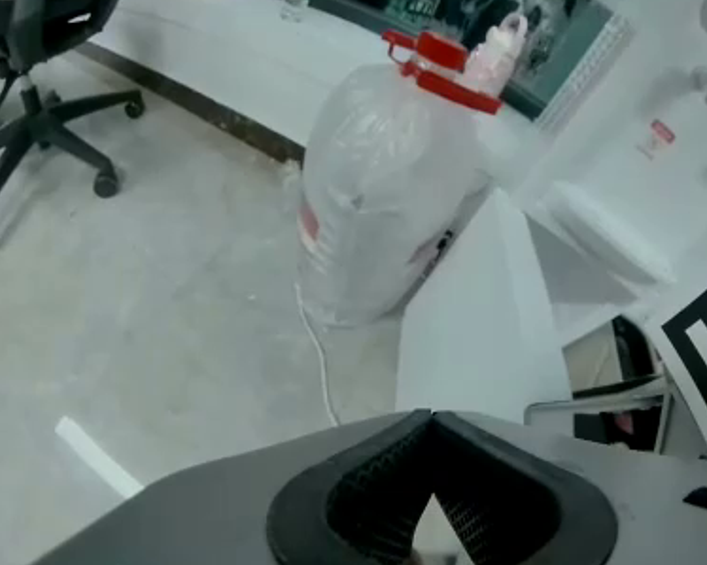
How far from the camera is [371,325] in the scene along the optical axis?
617mm

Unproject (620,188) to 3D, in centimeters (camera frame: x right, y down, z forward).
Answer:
(31.2, -11.5, 23.5)

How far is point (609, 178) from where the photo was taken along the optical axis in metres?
0.238

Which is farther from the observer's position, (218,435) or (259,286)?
(259,286)

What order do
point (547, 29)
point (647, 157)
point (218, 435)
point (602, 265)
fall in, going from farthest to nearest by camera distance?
1. point (547, 29)
2. point (218, 435)
3. point (602, 265)
4. point (647, 157)

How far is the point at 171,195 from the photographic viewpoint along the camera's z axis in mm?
691

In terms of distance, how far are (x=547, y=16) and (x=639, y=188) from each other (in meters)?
0.730

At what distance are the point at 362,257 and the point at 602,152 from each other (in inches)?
13.95

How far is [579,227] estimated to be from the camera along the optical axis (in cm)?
26.3

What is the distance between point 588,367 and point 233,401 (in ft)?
2.334

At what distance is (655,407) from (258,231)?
0.736 meters

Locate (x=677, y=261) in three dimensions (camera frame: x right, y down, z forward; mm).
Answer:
(434, -25, 233)

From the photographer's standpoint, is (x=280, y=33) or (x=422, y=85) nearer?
(x=422, y=85)

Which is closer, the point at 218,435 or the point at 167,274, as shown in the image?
the point at 218,435

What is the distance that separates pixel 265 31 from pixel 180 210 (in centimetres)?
48.9

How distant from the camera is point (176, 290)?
57.0 cm

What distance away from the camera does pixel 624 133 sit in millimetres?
198

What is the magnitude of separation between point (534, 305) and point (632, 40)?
0.280 meters

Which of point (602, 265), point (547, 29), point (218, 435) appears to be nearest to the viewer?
point (602, 265)

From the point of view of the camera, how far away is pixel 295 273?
0.652 m

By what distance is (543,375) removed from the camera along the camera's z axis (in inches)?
7.44

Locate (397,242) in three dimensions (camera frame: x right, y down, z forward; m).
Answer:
(0.064, -0.058, 0.412)

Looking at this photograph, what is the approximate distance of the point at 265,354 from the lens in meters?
0.544
